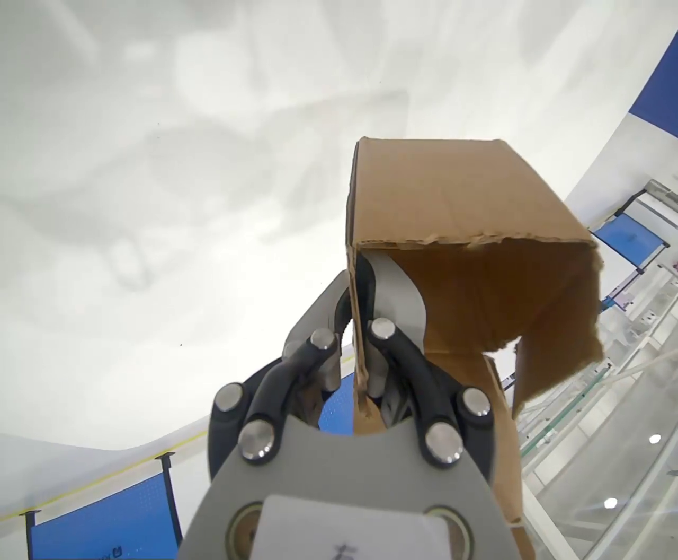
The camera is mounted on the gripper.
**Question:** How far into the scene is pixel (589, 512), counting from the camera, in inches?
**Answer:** 129.8 inches

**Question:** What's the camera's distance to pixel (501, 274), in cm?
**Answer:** 14.3 centimetres

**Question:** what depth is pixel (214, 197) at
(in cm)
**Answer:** 16.4 centimetres

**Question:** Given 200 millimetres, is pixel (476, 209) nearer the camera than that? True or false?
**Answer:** true

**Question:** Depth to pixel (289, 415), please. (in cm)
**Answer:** 6.4 centimetres

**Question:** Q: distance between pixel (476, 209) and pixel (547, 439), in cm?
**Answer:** 607.7 centimetres

